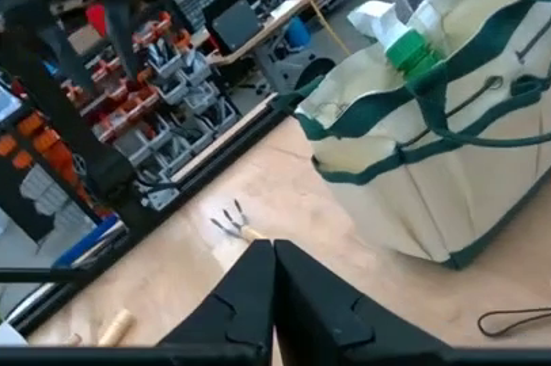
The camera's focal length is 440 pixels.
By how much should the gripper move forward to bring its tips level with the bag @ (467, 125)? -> 17 centimeters or so.
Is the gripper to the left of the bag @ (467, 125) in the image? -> Yes.
